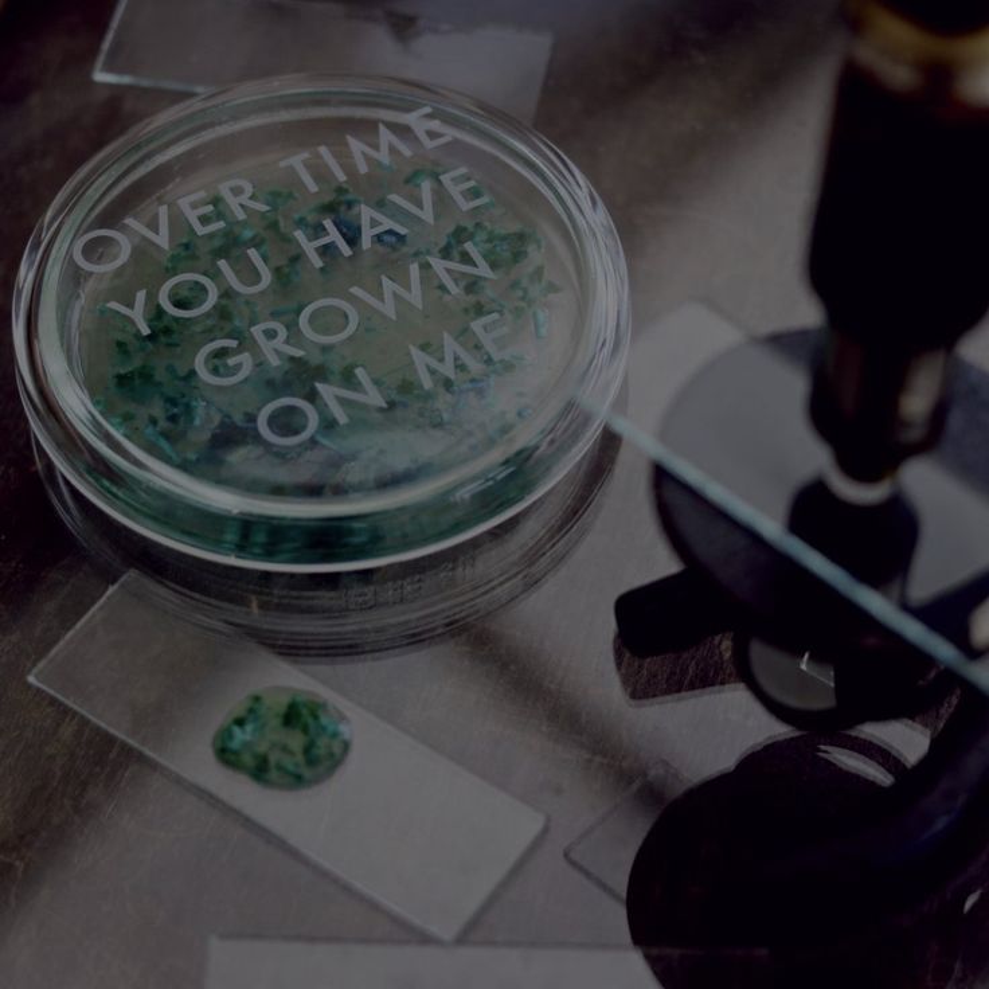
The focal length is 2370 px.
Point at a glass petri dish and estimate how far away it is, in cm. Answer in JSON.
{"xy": [320, 323], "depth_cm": 36.2}
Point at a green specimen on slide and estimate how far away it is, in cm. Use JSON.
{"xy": [284, 738], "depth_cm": 33.7}
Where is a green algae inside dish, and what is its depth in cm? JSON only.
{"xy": [341, 352], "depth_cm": 35.9}
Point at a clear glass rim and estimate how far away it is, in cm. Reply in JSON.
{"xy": [164, 479], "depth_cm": 34.5}
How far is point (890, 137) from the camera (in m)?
0.258
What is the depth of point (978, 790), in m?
0.330
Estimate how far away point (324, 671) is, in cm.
34.5
